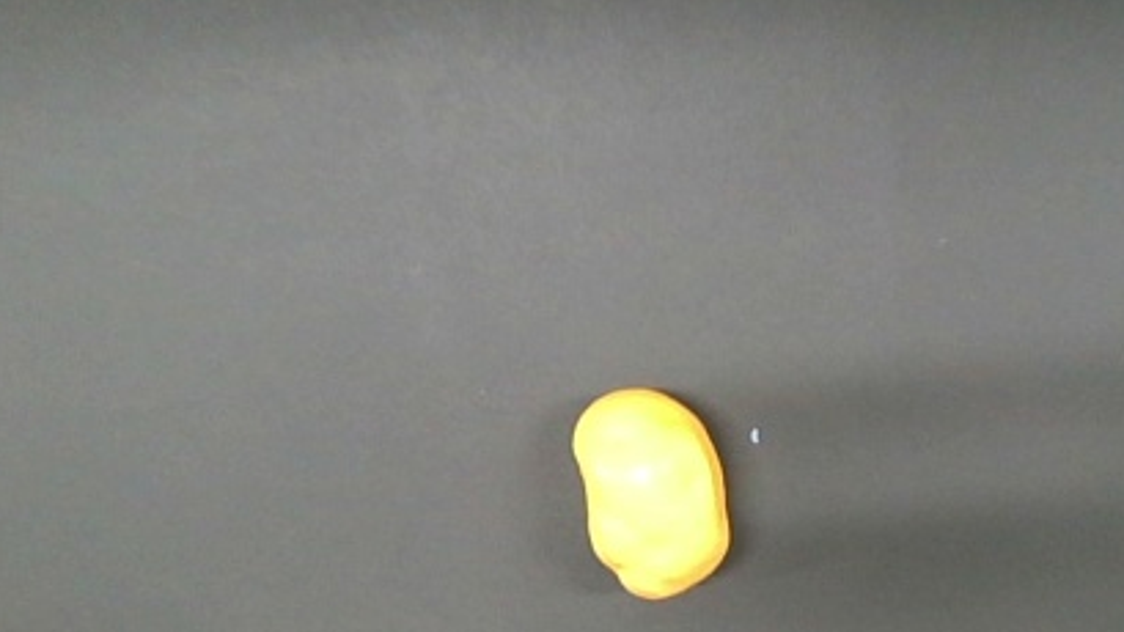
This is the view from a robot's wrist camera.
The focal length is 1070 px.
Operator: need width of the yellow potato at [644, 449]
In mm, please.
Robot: 58
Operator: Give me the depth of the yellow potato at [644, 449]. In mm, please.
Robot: 449
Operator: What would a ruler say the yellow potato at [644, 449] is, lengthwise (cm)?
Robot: 9.2
